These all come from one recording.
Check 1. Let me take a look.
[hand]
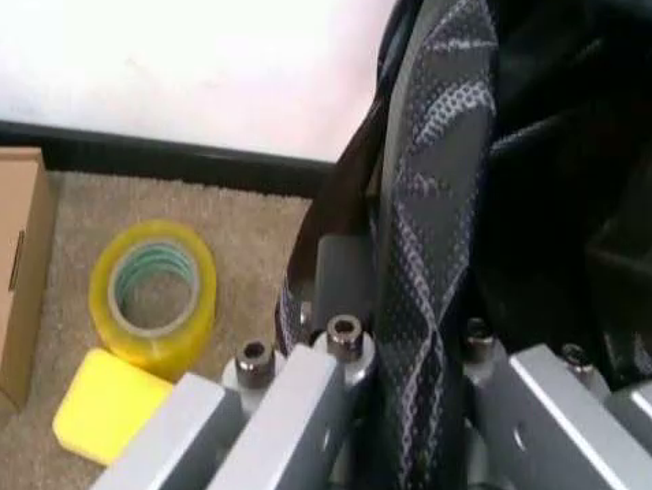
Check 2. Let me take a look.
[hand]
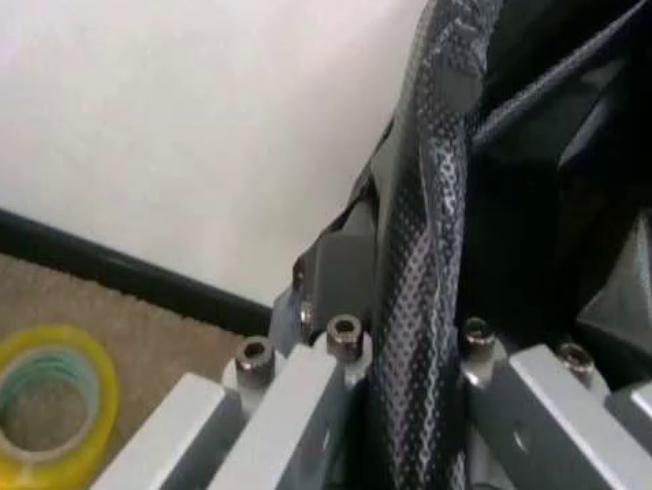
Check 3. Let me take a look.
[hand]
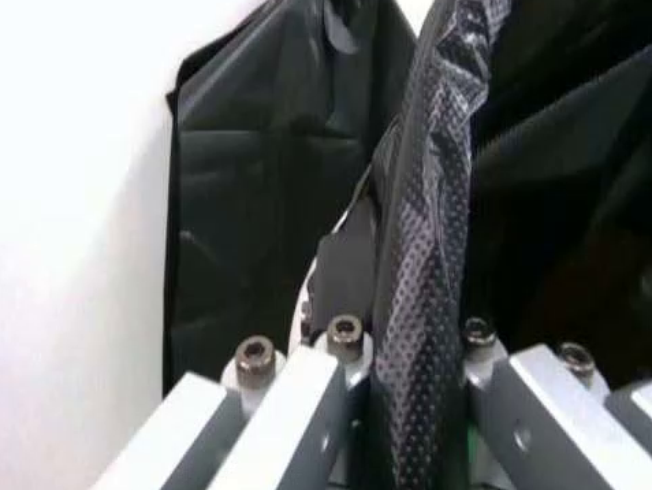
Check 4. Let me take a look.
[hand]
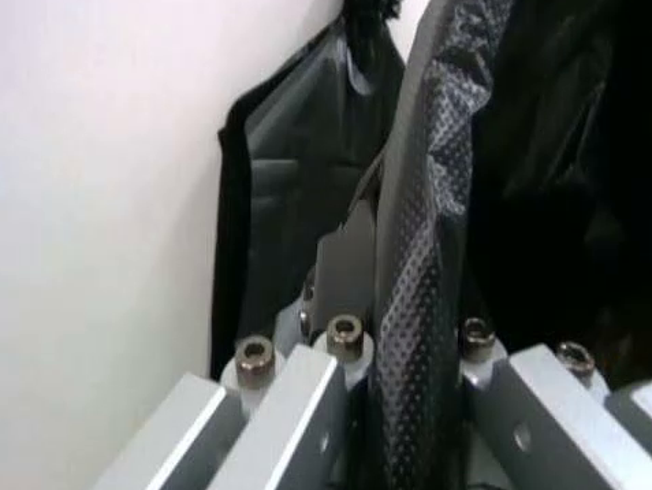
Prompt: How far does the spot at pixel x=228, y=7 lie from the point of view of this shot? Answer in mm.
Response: 419

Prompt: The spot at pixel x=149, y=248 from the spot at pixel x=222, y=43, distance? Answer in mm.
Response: 161

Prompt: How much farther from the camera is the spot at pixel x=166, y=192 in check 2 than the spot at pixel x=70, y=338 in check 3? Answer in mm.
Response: 68

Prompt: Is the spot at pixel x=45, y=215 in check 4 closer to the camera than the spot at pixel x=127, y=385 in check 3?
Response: Yes

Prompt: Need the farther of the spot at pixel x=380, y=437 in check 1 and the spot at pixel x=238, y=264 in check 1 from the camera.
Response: spot at pixel x=238, y=264 in check 1

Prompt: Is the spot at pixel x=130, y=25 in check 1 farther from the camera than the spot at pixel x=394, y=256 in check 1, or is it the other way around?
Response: spot at pixel x=130, y=25 in check 1

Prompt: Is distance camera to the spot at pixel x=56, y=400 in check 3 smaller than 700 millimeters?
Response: Yes

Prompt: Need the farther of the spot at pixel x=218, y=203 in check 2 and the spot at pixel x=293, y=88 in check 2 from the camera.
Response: spot at pixel x=218, y=203 in check 2

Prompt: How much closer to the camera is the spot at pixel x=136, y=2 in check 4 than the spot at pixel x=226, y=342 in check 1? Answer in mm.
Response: 97

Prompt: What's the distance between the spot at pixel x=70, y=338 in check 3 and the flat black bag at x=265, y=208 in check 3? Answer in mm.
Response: 201

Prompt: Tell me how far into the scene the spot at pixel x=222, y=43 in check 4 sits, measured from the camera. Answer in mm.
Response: 424

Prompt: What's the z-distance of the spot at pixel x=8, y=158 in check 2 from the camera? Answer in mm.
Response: 446

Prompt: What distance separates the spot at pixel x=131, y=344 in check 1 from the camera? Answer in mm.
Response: 431

